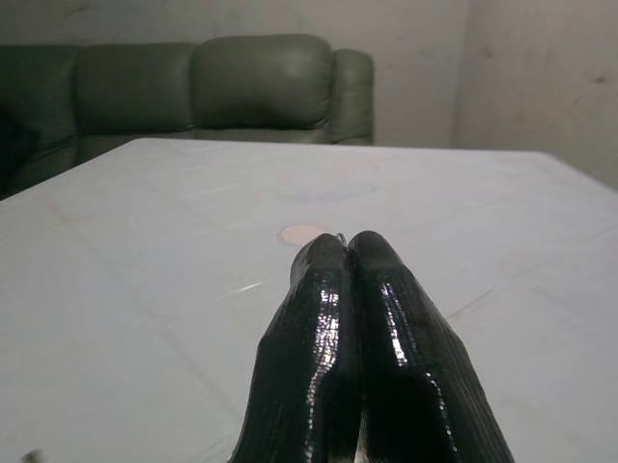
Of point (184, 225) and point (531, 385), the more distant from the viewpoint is point (184, 225).
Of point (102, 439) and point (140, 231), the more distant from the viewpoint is point (140, 231).
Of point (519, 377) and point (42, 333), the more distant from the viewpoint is point (42, 333).
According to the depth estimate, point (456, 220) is 16.8 inches from the camera.
